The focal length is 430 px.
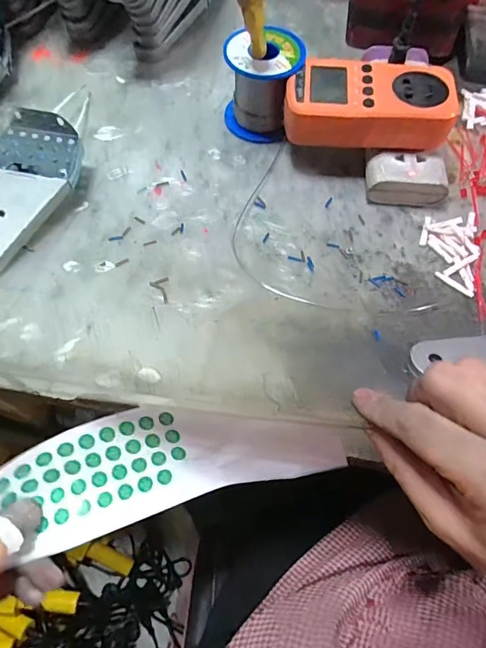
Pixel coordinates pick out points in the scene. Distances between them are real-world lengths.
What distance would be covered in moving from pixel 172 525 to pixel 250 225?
815mm

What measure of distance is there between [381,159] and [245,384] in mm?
230

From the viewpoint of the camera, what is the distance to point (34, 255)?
31.1cm

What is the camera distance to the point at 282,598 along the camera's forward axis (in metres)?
0.359

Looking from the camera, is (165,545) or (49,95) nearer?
(49,95)

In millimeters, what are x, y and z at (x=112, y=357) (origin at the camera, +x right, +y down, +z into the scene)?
(-76, 20, 254)

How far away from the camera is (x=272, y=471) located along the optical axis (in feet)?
0.928

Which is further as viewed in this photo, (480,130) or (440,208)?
(480,130)

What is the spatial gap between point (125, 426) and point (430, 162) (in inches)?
12.04

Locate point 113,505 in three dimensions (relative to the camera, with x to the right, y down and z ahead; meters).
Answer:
(-0.082, 0.115, 0.274)

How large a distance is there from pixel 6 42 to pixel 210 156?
8.84 inches

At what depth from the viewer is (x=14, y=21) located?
0.436 metres

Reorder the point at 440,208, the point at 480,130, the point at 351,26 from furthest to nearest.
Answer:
1. the point at 351,26
2. the point at 480,130
3. the point at 440,208

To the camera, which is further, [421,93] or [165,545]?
[165,545]

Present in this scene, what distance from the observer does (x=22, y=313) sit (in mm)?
277

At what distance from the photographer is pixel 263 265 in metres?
0.320

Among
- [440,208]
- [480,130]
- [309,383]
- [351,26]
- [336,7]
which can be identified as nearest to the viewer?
[309,383]

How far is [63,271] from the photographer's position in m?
0.299

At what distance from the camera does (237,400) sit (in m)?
0.231

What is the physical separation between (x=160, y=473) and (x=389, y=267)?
22.3 centimetres

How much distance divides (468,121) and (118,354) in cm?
38.6

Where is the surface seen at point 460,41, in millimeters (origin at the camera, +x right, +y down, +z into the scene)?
(221, -287, 439)

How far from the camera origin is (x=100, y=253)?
1.027 feet
